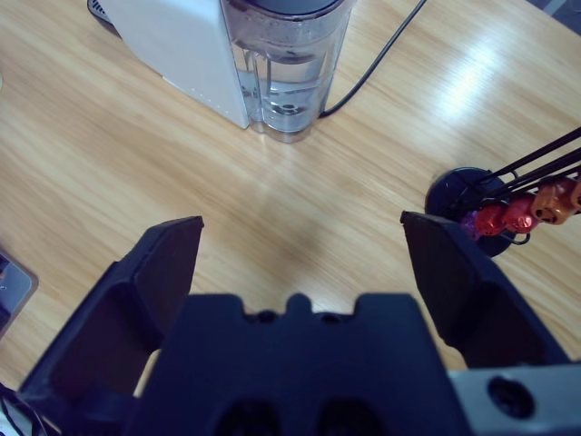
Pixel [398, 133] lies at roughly 13.2 in from the camera.
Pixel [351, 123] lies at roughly 13.2 in from the camera.
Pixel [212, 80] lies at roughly 10.3 in from the camera.
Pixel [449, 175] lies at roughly 12.6 in from the camera.
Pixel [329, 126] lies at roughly 13.2 in from the camera.
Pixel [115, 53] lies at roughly 13.2 in from the camera.
